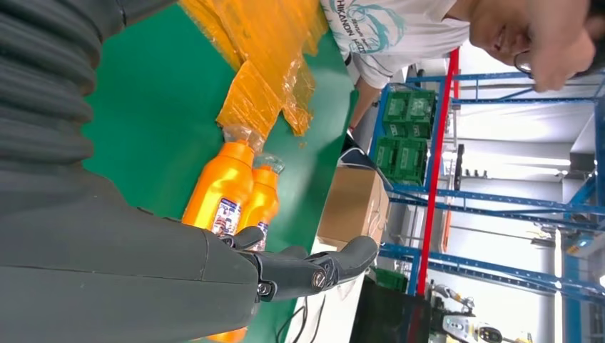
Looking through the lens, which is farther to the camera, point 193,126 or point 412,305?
point 412,305

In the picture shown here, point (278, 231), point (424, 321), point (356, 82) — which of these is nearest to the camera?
point (278, 231)

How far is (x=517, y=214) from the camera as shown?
2319mm

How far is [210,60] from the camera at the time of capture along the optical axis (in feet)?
1.470

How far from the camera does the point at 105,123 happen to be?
1.081 feet

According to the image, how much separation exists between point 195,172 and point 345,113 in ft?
1.834

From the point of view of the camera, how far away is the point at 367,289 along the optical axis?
1.851 m

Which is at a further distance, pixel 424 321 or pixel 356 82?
pixel 424 321

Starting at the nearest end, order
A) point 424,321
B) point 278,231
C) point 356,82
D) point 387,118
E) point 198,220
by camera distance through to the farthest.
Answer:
point 198,220, point 278,231, point 356,82, point 424,321, point 387,118

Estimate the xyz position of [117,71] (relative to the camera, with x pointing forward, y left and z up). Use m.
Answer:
(0.336, 0.202, 0.115)

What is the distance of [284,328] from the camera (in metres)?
0.703

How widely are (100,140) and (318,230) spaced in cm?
59.7

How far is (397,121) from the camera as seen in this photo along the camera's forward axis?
2.823 m

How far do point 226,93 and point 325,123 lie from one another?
1.170 ft

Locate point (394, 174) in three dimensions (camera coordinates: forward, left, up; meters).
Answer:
(2.577, -0.788, 0.010)

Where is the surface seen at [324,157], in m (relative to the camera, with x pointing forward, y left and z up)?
(0.801, -0.062, 0.046)

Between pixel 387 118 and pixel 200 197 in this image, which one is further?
pixel 387 118

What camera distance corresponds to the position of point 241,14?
484 mm

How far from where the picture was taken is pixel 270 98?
1.848 feet

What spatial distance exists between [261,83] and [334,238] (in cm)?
45.4

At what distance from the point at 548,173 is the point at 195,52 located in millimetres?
6353

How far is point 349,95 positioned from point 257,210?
55.8 centimetres

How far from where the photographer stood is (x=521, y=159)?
5137 millimetres
